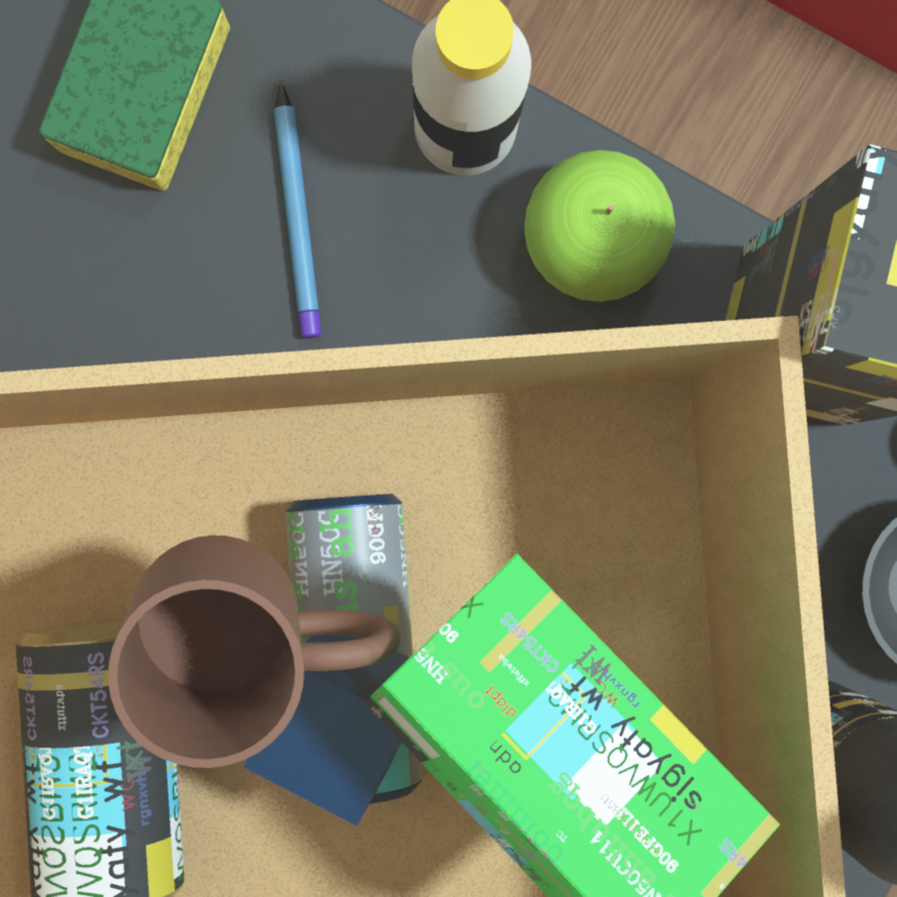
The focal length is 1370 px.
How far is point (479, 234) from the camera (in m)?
0.660
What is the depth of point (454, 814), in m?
0.647
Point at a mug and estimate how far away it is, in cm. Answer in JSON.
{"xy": [225, 652], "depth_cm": 54.5}
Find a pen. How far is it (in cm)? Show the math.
Pixel: (296, 215)
Opposite edges: (280, 79), (311, 337)
Apparent size = √((311 - 280)² + (337 - 79)²) = 260 px
Actual size ≈ 12.5 cm
Distance = focal length × actual size / apparent size = 1370 × 12.5 / 260 = 65.9 cm
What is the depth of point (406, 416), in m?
0.653
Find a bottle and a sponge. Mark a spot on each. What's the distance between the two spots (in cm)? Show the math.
Bottle: pixel (469, 85), depth ≈ 54.7 cm
Sponge: pixel (135, 84), depth ≈ 62.7 cm
Difference in the image plane ≈ 15.2 cm
Depth difference = 62.7 - 54.7 = 8.0 cm
Total distance = √(difference in the image plane² + depth difference²) = √(15.2² + 8.0²) = 17.2 cm
